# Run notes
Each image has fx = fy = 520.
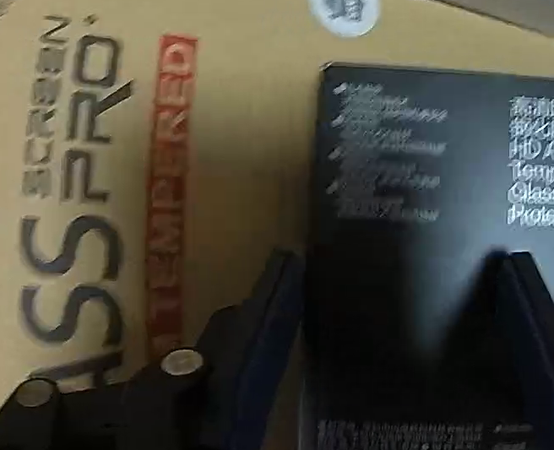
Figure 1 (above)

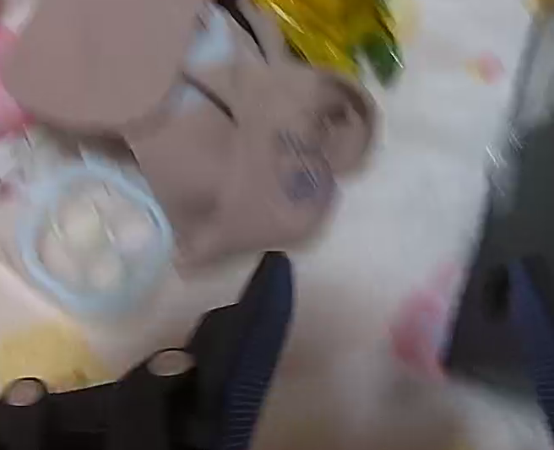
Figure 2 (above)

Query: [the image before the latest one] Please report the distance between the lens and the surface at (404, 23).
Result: around 149 mm
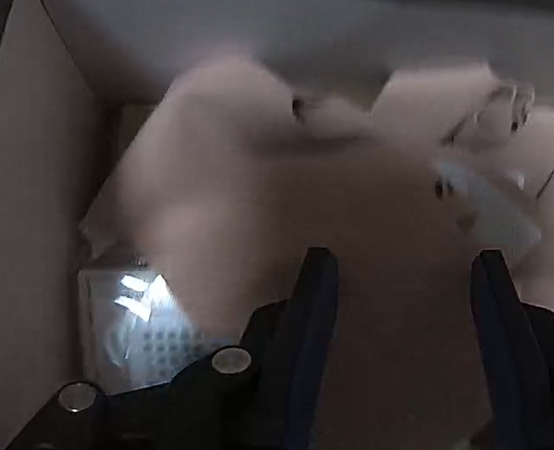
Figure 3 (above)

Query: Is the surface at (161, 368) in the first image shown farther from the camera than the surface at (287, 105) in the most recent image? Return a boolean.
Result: false
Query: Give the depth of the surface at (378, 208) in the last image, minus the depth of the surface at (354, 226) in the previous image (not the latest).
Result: -84 mm
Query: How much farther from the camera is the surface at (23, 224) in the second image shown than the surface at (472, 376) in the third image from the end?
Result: 48 mm
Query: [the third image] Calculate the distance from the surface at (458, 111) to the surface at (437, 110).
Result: around 6 mm
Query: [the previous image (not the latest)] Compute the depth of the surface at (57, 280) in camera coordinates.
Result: around 164 mm
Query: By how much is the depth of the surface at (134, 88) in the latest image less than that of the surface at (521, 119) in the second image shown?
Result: 110 mm
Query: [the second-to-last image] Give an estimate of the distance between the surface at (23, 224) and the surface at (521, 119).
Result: around 232 mm
